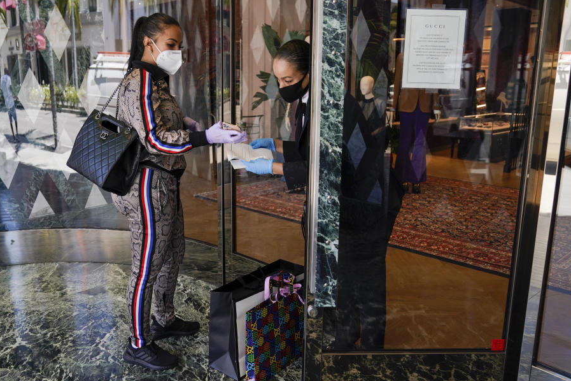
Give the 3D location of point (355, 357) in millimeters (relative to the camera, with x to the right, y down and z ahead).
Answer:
(268, 640, 1855)

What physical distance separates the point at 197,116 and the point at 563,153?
2026 millimetres

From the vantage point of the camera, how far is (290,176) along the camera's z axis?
1.99m

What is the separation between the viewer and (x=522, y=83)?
5.33 feet

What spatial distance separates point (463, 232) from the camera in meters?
1.75

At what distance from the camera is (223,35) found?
8.63 feet

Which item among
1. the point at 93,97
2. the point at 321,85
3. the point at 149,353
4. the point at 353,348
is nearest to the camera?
the point at 321,85

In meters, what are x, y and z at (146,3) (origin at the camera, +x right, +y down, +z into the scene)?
(-0.87, -1.17, 3.04)

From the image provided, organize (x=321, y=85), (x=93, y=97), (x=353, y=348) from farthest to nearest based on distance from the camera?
(x=93, y=97) > (x=353, y=348) > (x=321, y=85)

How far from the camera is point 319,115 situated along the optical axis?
1572mm

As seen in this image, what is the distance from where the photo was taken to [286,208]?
2503mm

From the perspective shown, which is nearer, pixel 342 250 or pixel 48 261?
pixel 342 250

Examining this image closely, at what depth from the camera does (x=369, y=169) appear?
1.69 meters

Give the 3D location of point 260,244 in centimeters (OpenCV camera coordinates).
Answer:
(-14, 30, 271)

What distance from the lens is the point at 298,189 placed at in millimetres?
2379

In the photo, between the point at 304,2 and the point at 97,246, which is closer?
the point at 304,2

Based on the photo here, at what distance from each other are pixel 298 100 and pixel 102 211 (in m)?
2.06

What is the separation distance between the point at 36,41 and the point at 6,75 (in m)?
0.30

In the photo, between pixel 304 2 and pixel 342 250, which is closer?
pixel 342 250

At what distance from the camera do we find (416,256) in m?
1.80

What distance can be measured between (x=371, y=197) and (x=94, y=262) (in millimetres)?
2495

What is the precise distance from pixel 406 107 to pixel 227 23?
1343 mm

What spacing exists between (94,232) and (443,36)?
275cm
